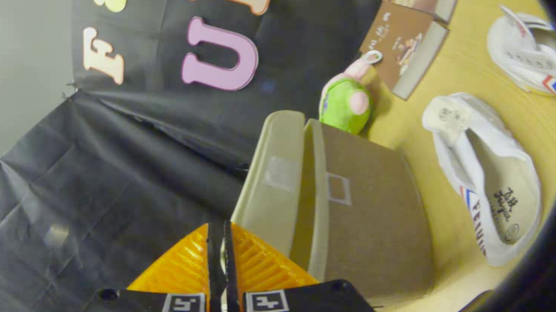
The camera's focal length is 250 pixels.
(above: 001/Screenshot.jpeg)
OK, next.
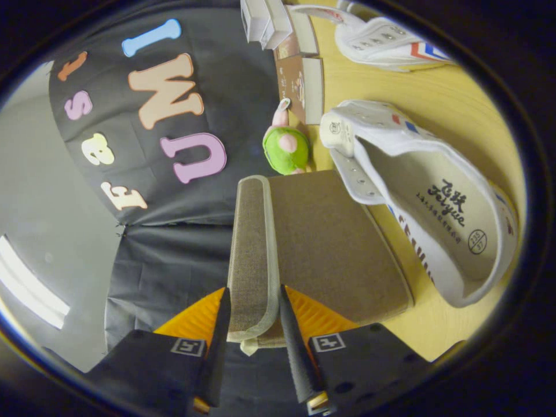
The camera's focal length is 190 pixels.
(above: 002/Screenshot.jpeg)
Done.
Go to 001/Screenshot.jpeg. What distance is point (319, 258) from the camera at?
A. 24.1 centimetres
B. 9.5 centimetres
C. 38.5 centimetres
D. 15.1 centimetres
D

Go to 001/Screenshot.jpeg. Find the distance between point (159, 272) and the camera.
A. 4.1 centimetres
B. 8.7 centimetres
B

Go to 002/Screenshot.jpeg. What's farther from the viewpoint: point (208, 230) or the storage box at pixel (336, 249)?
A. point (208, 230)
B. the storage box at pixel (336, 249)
A

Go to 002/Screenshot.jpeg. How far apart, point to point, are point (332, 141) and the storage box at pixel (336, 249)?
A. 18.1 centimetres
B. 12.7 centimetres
B

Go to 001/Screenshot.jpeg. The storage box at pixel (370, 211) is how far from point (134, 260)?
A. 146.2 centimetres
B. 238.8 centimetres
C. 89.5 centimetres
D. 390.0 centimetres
C

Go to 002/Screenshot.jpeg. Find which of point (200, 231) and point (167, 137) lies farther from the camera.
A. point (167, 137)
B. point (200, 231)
B

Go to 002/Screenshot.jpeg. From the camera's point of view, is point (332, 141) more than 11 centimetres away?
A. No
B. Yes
B

